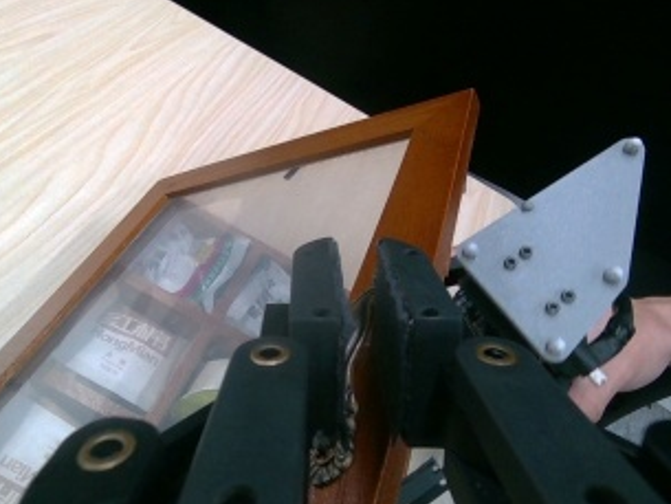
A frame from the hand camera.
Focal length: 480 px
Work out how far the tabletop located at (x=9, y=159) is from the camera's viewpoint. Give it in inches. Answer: 12.6 in
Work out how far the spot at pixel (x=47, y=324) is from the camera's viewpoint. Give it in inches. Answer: 9.1 in
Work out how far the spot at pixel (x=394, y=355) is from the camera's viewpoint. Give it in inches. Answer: 3.4 in
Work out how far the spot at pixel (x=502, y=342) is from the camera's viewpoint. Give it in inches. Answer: 3.0 in
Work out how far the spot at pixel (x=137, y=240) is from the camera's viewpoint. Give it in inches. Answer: 10.8 in
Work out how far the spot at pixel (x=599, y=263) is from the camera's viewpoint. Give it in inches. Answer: 7.3 in
